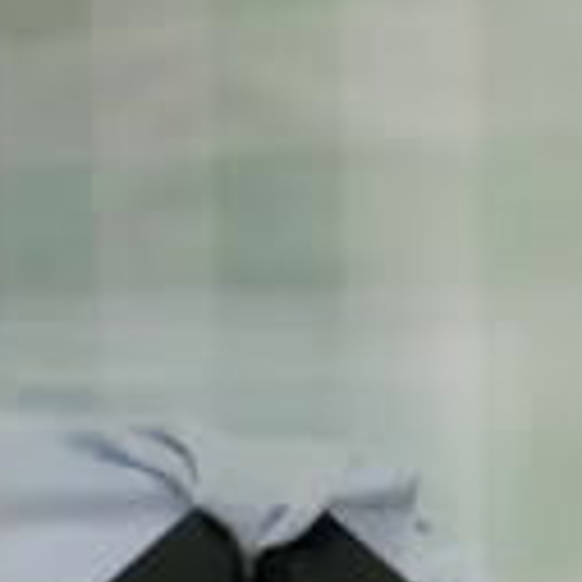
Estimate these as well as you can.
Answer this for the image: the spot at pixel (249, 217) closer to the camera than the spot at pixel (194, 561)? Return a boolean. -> False
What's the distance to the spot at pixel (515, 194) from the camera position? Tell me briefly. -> About 29.8 cm from the camera.
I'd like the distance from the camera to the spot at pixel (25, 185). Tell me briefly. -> 34.4 cm from the camera.
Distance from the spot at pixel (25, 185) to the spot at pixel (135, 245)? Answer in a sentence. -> I'd say 4.4 cm.
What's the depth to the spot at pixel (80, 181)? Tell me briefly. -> Estimated at 33.8 cm.
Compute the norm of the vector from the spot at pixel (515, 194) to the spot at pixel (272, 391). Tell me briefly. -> Estimated: 9.3 cm.
